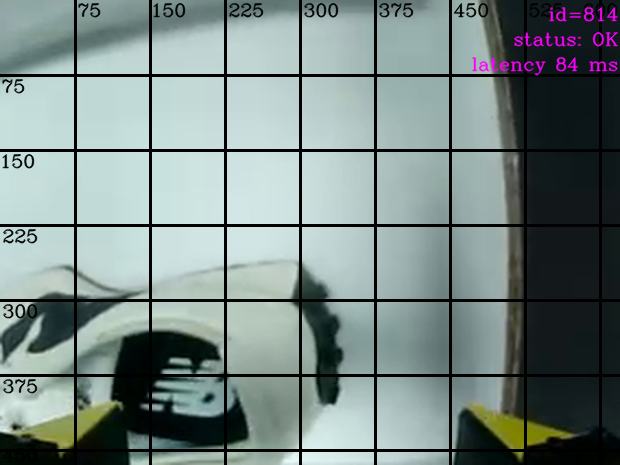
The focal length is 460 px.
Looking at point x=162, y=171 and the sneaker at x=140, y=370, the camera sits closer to the sneaker at x=140, y=370.
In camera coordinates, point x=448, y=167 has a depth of 25 cm.
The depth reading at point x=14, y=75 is 28 cm.
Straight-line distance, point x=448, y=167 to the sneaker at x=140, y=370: 20 cm.
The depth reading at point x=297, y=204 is 26 cm.
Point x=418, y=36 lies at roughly 25 cm from the camera.
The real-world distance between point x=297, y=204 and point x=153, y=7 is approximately 14 cm.
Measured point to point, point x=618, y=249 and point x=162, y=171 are 29 cm apart.
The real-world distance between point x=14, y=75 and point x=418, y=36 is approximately 28 cm.
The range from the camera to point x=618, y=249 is 24 cm.
